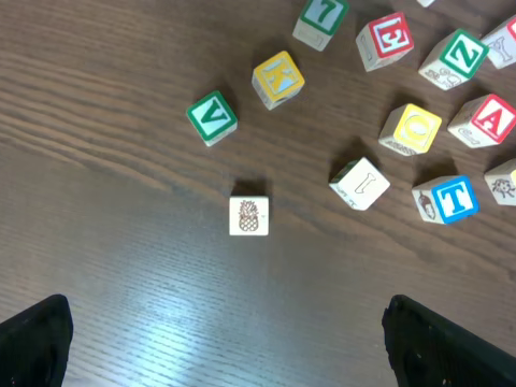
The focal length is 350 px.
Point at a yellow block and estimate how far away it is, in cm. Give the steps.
Pixel: (419, 123)
Edge pixels: (408, 146), (426, 111)
Size in pixels = √((426 - 408)² + (146 - 111)²) = 39 px
Real size ≈ 3.1 cm
Distance from the camera = focal length · real size / size in pixels = 350 · 3.1 / 39 = 27.8 cm
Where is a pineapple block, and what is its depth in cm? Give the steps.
Pixel: (249, 208)
Edge pixels: (229, 216), (268, 216)
Size in pixels = 268 - 229 = 39 px
Real size ≈ 3.0 cm
Distance from the camera = focal length · real size / size in pixels = 350 · 3.0 / 39 = 26.9 cm
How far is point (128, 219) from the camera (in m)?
0.303
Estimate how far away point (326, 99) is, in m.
0.299
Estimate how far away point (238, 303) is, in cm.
30.3
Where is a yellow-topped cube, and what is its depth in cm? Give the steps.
Pixel: (278, 82)
Edge pixels: (258, 92), (297, 67)
Size in pixels = √((297 - 258)² + (92 - 67)²) = 46 px
Real size ≈ 3.5 cm
Distance from the camera = focal length · real size / size in pixels = 350 · 3.5 / 46 = 26.6 cm
